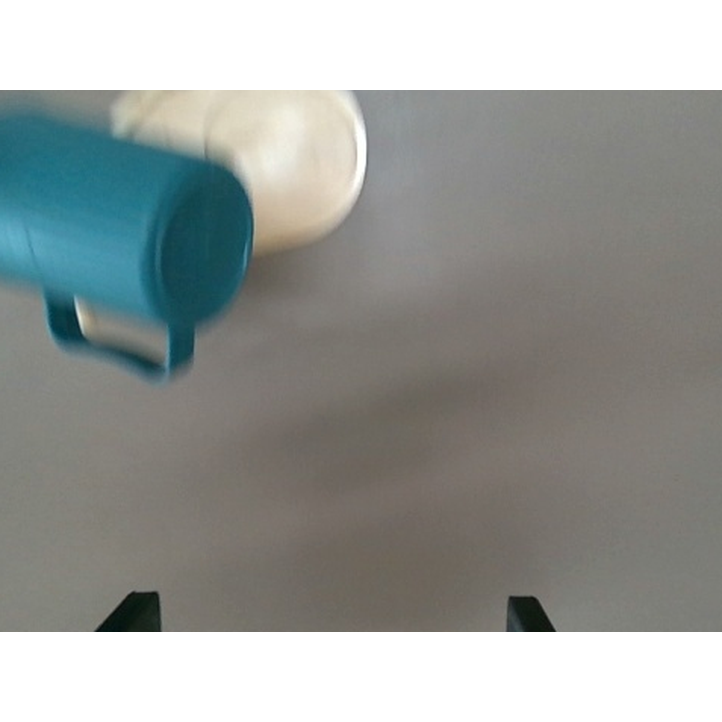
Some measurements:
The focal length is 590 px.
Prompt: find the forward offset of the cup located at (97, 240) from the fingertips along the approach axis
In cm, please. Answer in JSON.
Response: {"estimate_cm": 8.0}

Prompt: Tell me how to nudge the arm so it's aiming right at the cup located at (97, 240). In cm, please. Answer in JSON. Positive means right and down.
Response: {"right_cm": -10.1, "down_cm": -11.3}

